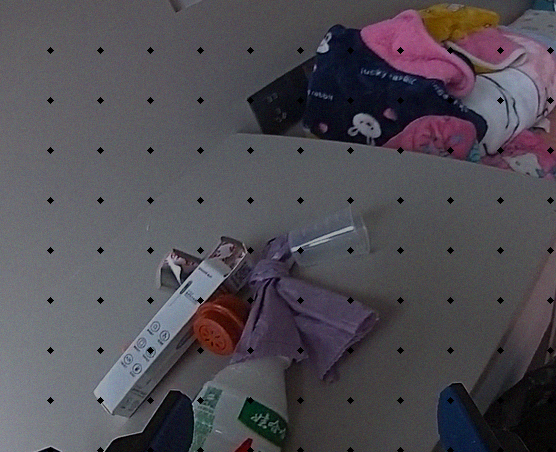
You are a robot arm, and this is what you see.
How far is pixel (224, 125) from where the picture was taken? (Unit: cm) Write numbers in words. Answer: sixty-three centimetres
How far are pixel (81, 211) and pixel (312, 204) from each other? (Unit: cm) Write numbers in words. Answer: thirty-one centimetres
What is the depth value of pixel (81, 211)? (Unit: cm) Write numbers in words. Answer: fifty-one centimetres
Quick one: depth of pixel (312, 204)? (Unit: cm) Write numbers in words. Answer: forty-one centimetres
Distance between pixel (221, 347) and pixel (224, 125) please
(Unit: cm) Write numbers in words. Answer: forty-two centimetres
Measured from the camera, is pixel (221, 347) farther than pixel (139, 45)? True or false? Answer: false
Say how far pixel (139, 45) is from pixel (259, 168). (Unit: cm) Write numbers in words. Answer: twenty-four centimetres
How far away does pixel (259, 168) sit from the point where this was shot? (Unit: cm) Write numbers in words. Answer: fifty-two centimetres
